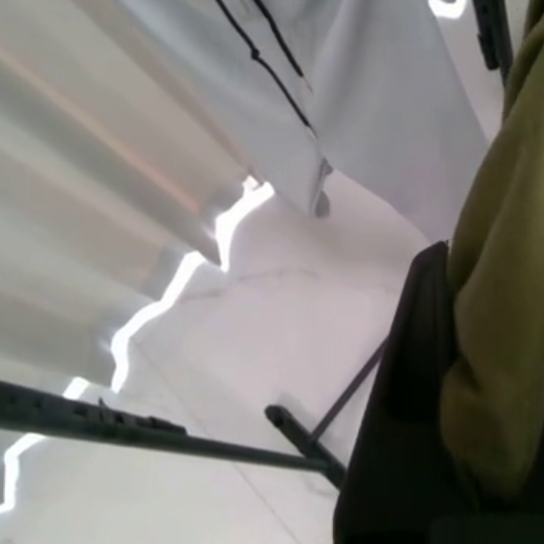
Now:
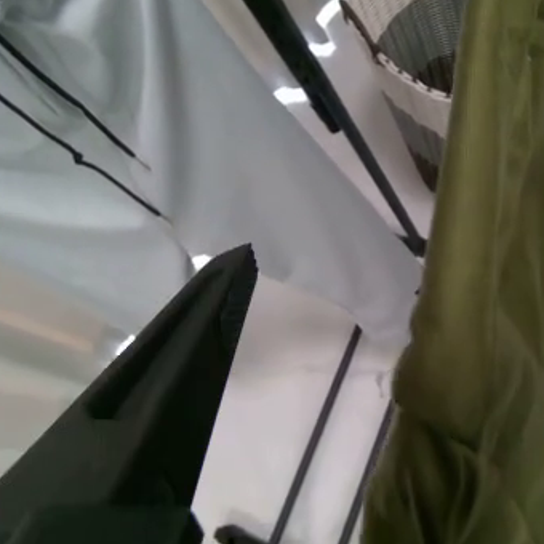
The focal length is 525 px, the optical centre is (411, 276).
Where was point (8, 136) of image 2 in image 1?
[201, 13]
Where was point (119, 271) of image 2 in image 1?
[258, 163]
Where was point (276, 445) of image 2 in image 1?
[337, 350]
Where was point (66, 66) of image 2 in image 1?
out of view
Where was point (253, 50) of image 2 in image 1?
out of view
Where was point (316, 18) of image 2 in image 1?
out of view
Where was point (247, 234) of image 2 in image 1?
[384, 160]
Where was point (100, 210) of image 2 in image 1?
[260, 103]
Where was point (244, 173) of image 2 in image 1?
[404, 102]
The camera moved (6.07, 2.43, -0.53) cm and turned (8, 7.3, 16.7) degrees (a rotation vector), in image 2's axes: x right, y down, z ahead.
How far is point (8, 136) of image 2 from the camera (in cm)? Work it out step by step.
Same point in image 1: (201, 13)
Lens distortion: too large to triangulate
Depth ≈ 43.8 cm
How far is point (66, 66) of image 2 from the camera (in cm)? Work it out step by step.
Same point in image 1: out of view, so can't triangulate
Depth ≈ 38.4 cm
